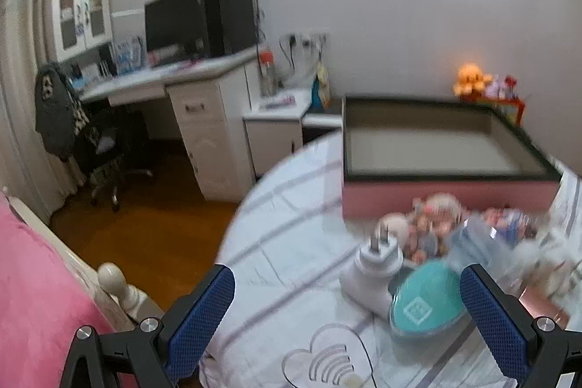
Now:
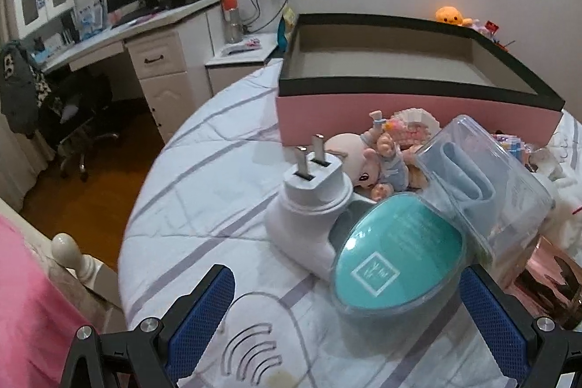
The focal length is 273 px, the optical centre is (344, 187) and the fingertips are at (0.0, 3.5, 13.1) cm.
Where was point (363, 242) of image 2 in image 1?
[409, 291]
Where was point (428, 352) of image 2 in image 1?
[449, 361]
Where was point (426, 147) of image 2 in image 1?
[451, 233]
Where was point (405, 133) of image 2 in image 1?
[436, 216]
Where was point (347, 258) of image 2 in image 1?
[399, 301]
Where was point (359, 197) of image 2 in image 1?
[406, 263]
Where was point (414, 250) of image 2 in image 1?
[441, 295]
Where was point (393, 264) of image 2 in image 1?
[429, 304]
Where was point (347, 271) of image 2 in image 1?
[399, 309]
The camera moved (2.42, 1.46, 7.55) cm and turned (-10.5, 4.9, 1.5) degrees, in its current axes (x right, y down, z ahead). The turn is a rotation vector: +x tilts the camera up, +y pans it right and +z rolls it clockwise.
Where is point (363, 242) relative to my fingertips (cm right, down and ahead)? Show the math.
Match in image 1: (409, 291)
Lens distortion: too large to triangulate
Depth ~ 12.2 cm
Right of the camera = (x - centre x) * depth / focal length = (363 - 344) * 12.2 / 273 = 0.8 cm
Down from the camera = (y - centre y) * depth / focal length = (242 - 187) * 12.2 / 273 = 2.5 cm
From the fingertips = (right, down, depth) - fingertips = (0.8, 2.5, 12.2) - (0.0, 3.5, 13.1) = (0.8, -1.0, -0.9) cm
Would the fingertips close on that exact spot? maybe
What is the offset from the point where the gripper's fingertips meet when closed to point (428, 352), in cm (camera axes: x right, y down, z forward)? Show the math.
Match in image 1: (449, 361)
Lens distortion: too large to triangulate
Depth ~ 11.4 cm
Right of the camera ~ 4.2 cm
Down from the camera ~ 8.2 cm
From the fingertips = (right, down, depth) - fingertips = (4.2, 8.2, 11.4) - (0.0, 3.5, 13.1) = (4.2, 4.7, -1.7) cm
Would the fingertips close on that exact spot? no
